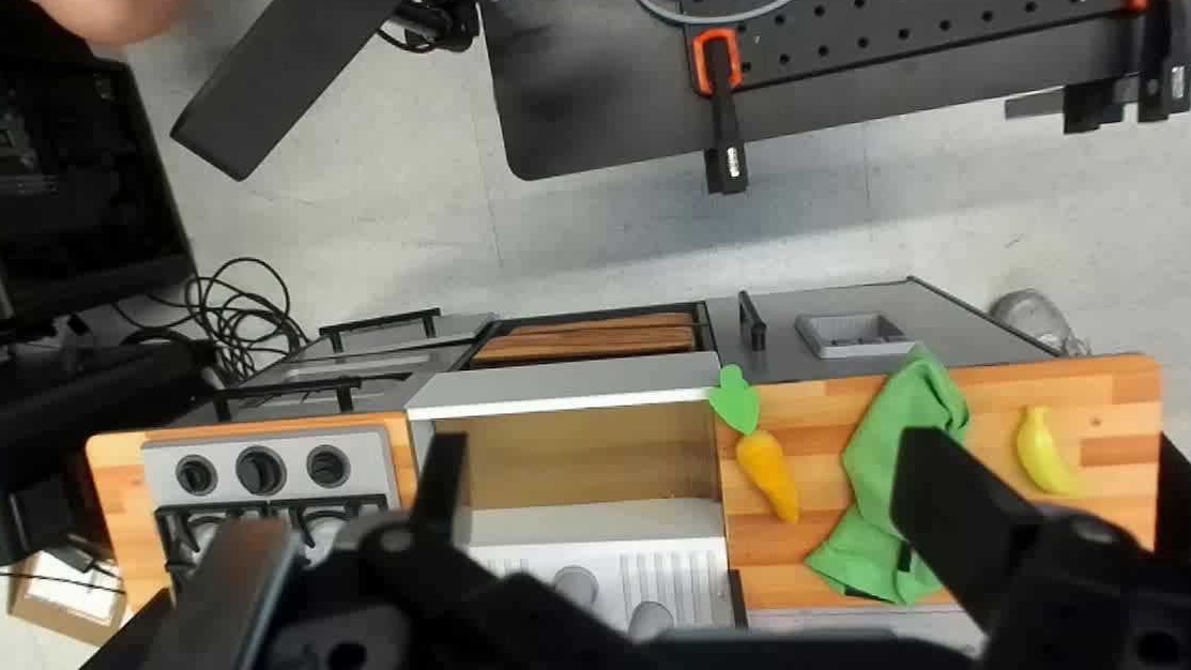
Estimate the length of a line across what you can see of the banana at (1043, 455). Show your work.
Real size ≈ 8.1 cm
Endpoints: (1025, 417), (1062, 494)
Apparent size = √((1062 − 1025)² + (494 − 417)²) = 85 px
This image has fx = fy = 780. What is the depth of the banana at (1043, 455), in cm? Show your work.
Depth = focal length × real size / apparent size = 780 × 8.1 / 85 = 74.3 cm
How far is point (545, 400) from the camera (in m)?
0.88
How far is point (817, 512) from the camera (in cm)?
82.0
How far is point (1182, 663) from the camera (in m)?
0.11
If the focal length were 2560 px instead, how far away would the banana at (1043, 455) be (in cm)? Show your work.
Depth = focal length × real size / apparent size = 2560 × 8.1 / 85 = 244.0 cm
